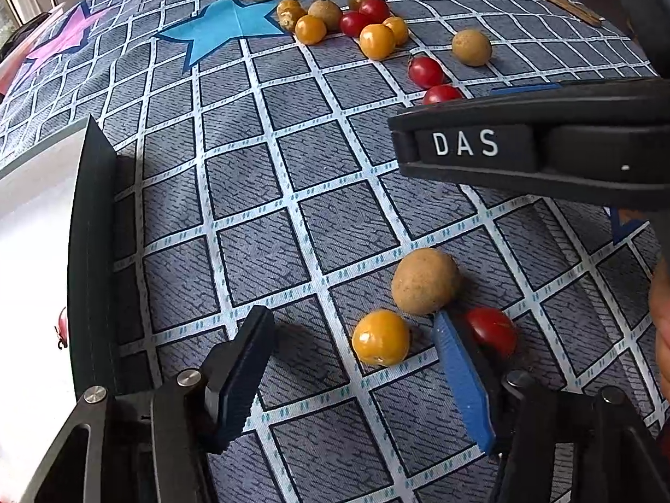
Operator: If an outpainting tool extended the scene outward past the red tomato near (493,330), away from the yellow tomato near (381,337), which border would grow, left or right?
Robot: Right
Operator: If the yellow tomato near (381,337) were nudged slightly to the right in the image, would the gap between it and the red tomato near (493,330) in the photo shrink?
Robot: Yes
